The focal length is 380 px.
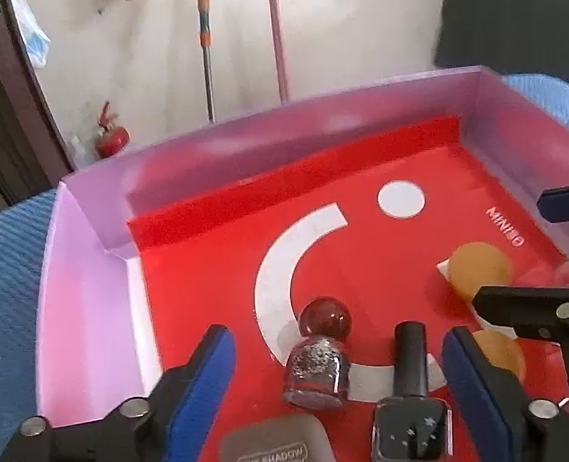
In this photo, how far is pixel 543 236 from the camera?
8.32 inches

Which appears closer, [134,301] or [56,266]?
[56,266]

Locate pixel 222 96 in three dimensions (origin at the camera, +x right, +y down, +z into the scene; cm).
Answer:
(-23.4, -48.6, 130.6)

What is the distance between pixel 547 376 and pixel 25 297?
34.7 centimetres

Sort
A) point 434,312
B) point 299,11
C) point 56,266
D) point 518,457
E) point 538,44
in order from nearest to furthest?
1. point 518,457
2. point 56,266
3. point 434,312
4. point 538,44
5. point 299,11

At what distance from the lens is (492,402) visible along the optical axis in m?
0.070

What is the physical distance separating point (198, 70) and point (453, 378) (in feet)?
4.272

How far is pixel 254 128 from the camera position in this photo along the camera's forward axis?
0.227m

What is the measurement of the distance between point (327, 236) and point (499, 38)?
1299 mm

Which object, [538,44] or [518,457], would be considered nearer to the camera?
[518,457]

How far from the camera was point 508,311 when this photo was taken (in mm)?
123

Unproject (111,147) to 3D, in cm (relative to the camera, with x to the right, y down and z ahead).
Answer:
(-59.2, -27.8, 116.8)

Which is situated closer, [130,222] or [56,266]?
[56,266]

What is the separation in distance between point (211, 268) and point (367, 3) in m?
1.321

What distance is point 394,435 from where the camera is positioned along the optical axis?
13.4 cm

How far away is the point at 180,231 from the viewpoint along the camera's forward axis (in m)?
0.242

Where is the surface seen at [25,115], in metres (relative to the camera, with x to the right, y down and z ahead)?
(-0.473, -0.203, 0.539)

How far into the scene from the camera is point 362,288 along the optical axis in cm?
21.1

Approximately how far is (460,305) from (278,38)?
1096 mm

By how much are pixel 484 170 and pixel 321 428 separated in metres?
0.219

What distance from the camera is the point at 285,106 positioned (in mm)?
225

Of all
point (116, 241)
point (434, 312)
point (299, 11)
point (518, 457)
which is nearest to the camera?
point (518, 457)

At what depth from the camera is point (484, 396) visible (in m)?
0.074
